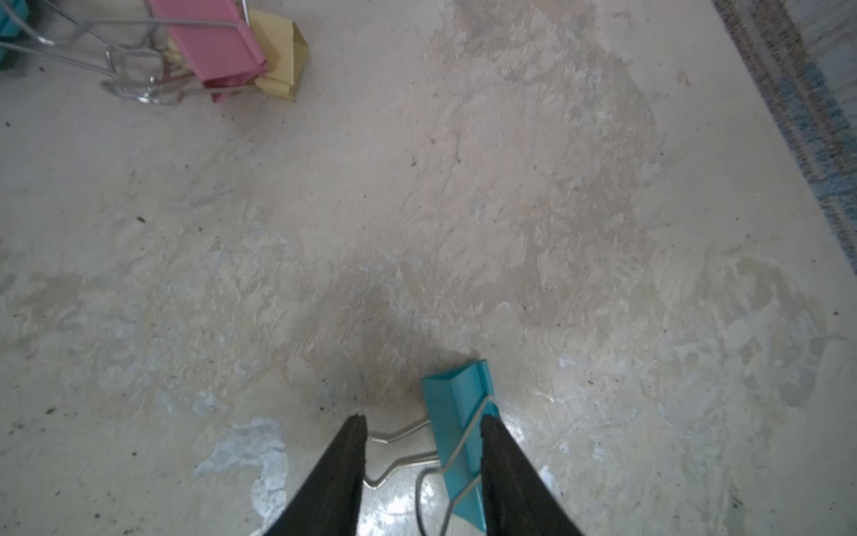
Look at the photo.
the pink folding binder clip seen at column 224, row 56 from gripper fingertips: 14.4 cm
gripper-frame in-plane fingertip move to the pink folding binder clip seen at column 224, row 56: left: 7.4 cm and up: 10.2 cm
